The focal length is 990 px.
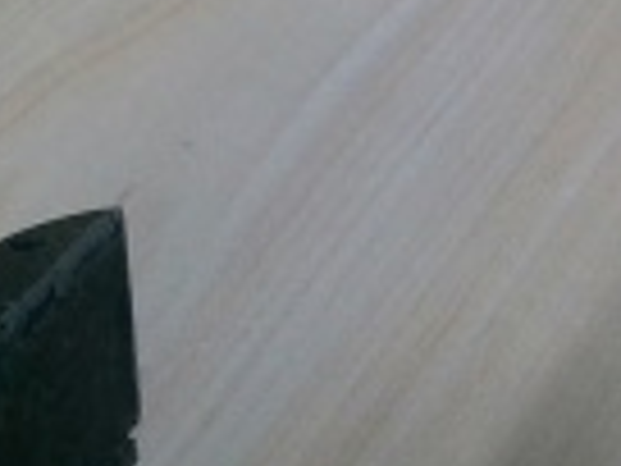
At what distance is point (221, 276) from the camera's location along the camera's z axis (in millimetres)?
153

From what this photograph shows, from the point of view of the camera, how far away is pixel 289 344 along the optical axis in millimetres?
148

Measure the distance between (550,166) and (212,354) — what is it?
0.061 m

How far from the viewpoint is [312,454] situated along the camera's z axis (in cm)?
14.2

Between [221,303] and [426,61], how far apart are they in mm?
54

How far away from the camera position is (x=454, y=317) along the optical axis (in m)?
0.149

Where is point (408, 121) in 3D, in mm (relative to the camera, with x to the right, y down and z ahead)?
(17, -19, 163)

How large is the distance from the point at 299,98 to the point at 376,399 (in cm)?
5.2

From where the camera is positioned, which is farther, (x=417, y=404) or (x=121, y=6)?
(x=121, y=6)

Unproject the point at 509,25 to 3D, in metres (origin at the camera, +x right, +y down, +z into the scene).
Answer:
(0.035, -0.036, 0.170)

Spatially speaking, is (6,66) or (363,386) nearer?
(363,386)

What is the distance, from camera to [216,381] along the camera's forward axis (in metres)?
0.147

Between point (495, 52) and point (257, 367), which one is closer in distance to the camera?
point (257, 367)

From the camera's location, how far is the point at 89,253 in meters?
0.091

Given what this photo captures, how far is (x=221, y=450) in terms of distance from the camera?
0.468 ft

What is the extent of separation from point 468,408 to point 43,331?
77 mm

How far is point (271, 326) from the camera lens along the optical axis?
0.150m

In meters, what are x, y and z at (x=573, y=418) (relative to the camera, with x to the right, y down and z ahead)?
(0.038, 0.027, 0.141)

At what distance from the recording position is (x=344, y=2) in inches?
6.84

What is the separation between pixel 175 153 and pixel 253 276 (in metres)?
0.025
